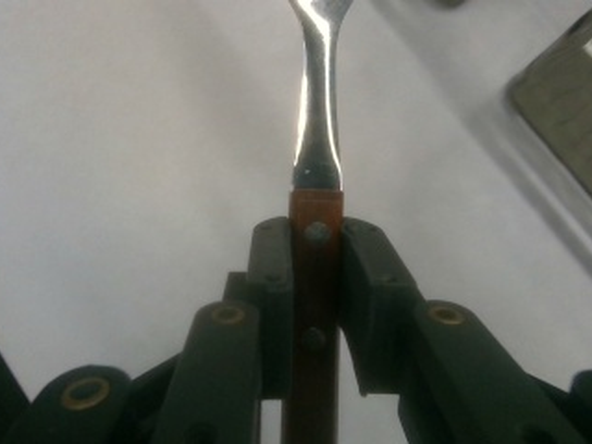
How much distance separates the camera from the fork at x=315, y=139 (cm)?
9.3

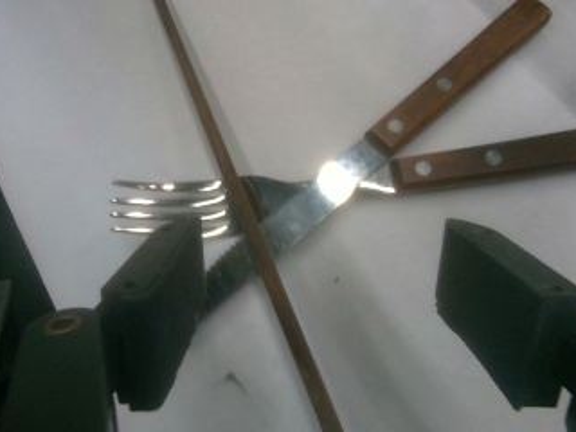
How much distance separates the camera from the spot at x=148, y=391 (cm)?
7.1

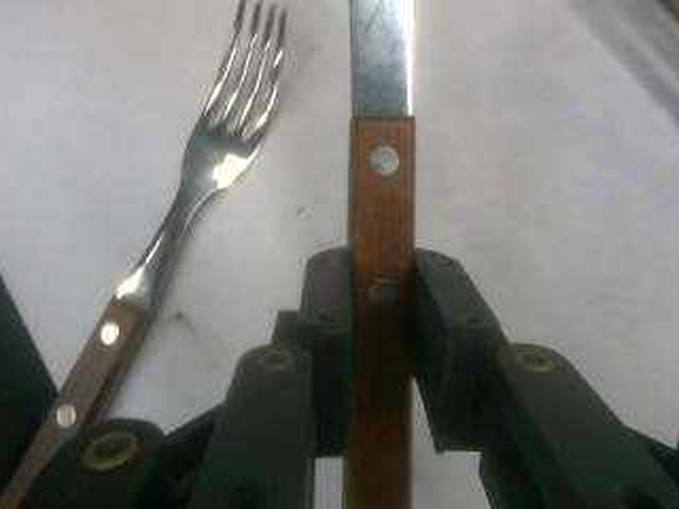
How much distance separates the camera from the spot at x=175, y=41 (cm)?
16.7

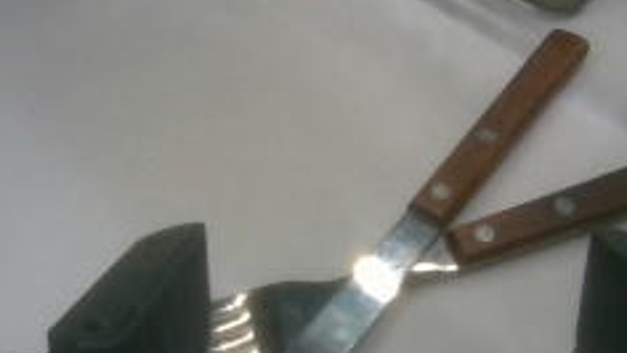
How much distance separates the camera from the fork at x=522, y=221 (cm)?
17.5

